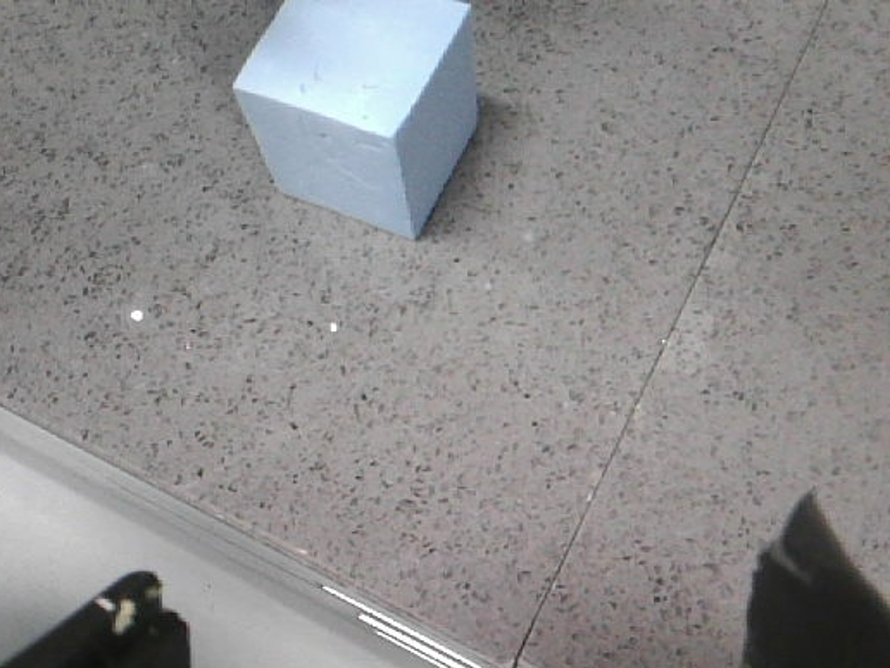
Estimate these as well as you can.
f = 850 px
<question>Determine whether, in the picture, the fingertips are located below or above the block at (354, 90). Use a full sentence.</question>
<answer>The fingertips appear below the block at (354, 90) in the picture.</answer>
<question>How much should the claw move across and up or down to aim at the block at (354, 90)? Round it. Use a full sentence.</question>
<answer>In the plane normal to the approach direction, the tool must move to align with the block at (354, 90) by 3 cm left and 7 cm up.</answer>
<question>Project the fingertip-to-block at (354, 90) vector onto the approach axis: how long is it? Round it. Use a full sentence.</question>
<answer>Along the gripper's pointing direction, the block at (354, 90) lies ahead of the fingertips by 19 cm.</answer>
